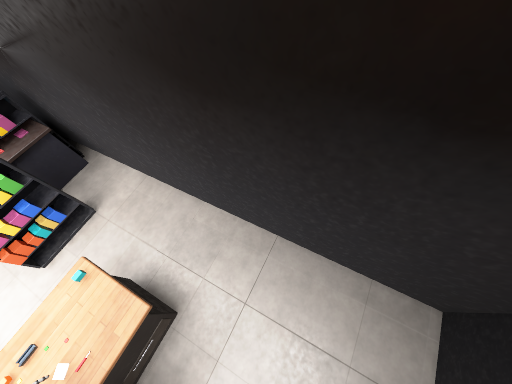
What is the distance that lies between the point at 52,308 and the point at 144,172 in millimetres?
2109

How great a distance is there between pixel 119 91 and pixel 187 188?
1.58m

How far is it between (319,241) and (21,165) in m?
4.23

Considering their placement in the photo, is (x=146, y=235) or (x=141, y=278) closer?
(x=141, y=278)

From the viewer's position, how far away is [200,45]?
2.987ft

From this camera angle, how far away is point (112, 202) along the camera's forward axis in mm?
3327

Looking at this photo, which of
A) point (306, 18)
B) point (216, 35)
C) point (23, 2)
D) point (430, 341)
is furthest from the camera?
point (430, 341)

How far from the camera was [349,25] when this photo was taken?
61.0 cm

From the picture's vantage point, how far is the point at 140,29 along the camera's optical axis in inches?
39.25

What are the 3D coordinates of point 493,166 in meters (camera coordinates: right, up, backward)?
(0.845, 0.091, -0.743)

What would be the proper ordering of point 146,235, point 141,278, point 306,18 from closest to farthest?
point 306,18, point 141,278, point 146,235

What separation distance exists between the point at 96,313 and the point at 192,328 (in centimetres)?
99.8

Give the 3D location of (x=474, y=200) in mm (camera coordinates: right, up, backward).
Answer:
(937, -36, -896)

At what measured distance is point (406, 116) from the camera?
74.4 cm

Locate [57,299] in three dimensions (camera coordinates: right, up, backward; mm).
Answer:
(-1801, -975, -1895)

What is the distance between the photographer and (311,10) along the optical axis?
0.62 metres

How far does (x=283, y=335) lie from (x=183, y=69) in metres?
2.56

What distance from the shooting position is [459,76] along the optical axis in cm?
58.7

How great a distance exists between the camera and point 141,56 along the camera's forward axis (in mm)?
1151

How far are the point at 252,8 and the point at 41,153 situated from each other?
407.0 cm

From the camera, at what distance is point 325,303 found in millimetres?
2344

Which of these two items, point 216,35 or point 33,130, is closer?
point 216,35

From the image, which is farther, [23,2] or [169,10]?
[23,2]
